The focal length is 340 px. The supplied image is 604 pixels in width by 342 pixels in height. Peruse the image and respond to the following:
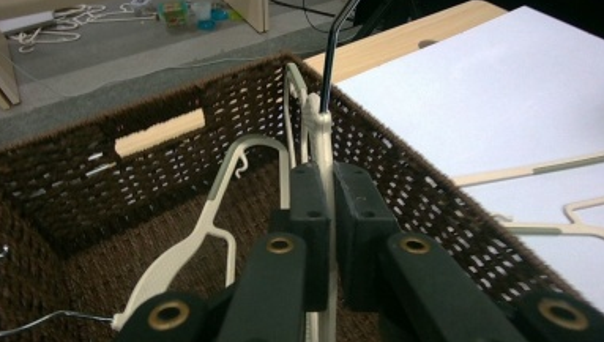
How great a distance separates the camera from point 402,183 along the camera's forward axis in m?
0.256

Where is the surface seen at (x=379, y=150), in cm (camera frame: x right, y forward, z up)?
(6.0, 26.5, 1.6)

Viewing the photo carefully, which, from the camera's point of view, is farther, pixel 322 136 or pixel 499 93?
pixel 499 93

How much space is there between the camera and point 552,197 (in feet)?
1.236

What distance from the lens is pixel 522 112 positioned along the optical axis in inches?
18.34

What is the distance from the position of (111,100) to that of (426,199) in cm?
147.0

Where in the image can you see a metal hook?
(327, 82)

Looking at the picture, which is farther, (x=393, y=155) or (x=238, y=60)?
(x=238, y=60)

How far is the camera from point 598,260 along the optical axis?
0.331 meters

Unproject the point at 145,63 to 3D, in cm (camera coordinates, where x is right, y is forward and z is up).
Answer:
(-71.6, 154.8, 49.2)

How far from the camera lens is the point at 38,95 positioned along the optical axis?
138.2cm

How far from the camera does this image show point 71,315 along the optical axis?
260 mm

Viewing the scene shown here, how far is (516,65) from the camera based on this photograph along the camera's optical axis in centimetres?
53.9

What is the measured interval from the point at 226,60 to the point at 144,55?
387mm

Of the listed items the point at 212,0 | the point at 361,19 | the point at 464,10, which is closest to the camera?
the point at 464,10

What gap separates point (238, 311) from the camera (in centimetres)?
5.6

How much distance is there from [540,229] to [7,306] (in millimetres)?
436

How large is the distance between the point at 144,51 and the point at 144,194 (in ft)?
5.054
